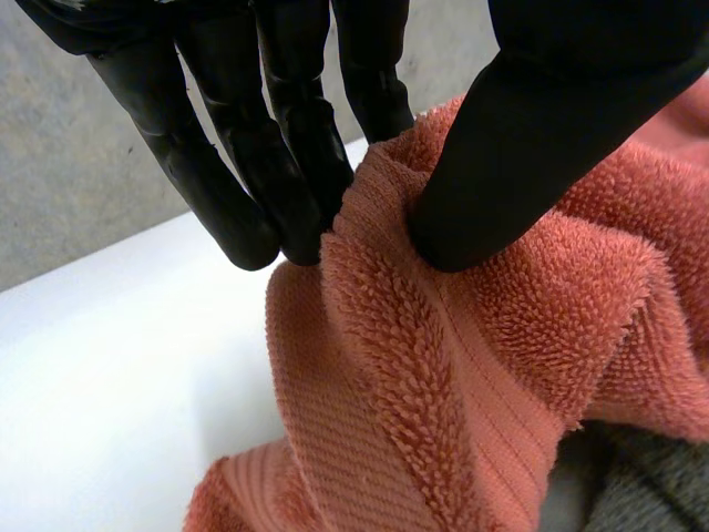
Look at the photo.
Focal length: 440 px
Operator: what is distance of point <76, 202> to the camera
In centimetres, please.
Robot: The camera is 53.6 centimetres from point <76, 202>.
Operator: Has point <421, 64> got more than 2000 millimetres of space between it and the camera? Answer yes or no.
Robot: No.
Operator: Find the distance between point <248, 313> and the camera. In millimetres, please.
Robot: 403 millimetres or so.
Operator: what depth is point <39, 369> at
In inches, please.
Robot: Close to 15.5 inches.
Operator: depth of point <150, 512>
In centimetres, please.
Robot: 27.5 centimetres or so.
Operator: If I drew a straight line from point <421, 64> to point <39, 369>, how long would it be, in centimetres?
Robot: About 63.6 centimetres apart.
